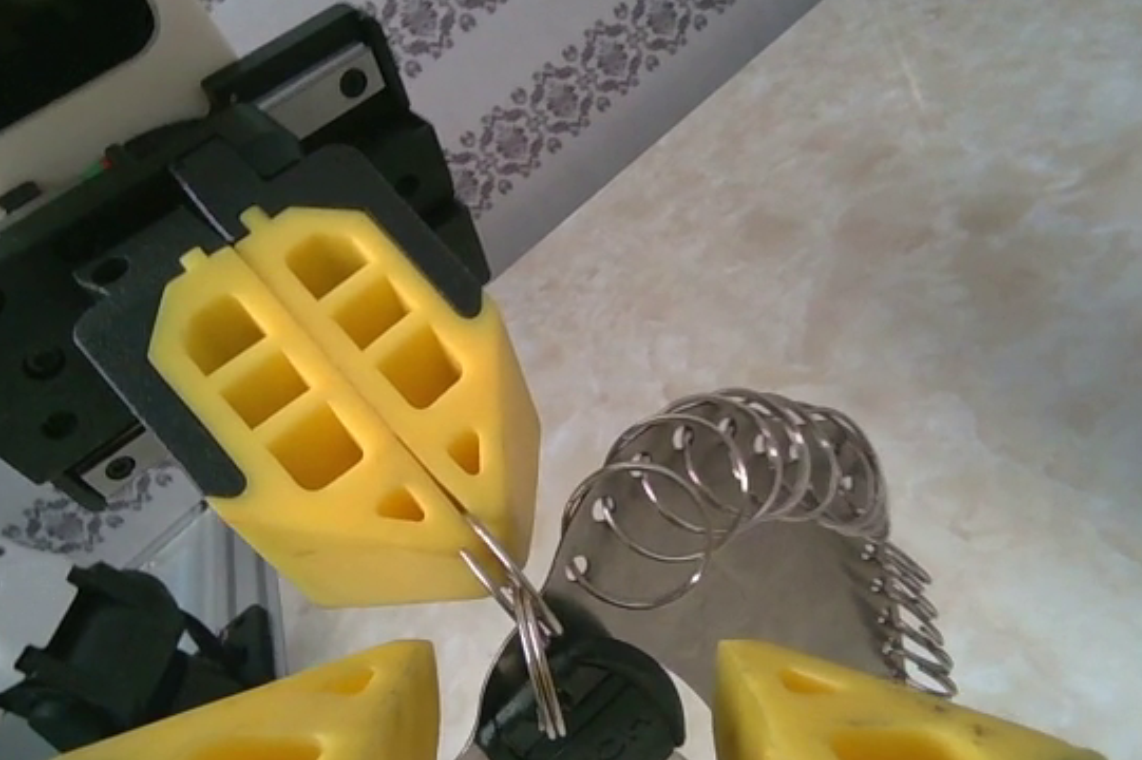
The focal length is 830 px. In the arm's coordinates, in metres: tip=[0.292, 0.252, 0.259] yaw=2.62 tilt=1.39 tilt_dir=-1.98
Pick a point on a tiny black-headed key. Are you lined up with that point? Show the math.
Tiny black-headed key: pixel (621, 701)
Where the gripper would land if lowered straight down: below the picture
Gap right in the picture ≈ -0.010 m
Gap up in the picture ≈ 0.014 m
Picture right, in the arm's axes = (cos(yaw), sin(yaw)) = (cos(2.62), sin(2.62)) = (-0.867, 0.498)
Picture up, in the arm's axes = (-sin(yaw), cos(yaw)) = (-0.498, -0.867)
Move = gap right × picture right + gap up × picture up = -0.010 × (-0.867, 0.498) + 0.014 × (-0.498, -0.867) = (0.002, -0.017) m
Goal = tip + move = (0.292, 0.252) + (0.002, -0.017) = (0.294, 0.235) m
Distance to move = √(0.002² + (-0.017)²) = 0.017 m
Lined up (within 0.02 m)? 0.017 < 0.02, so yes
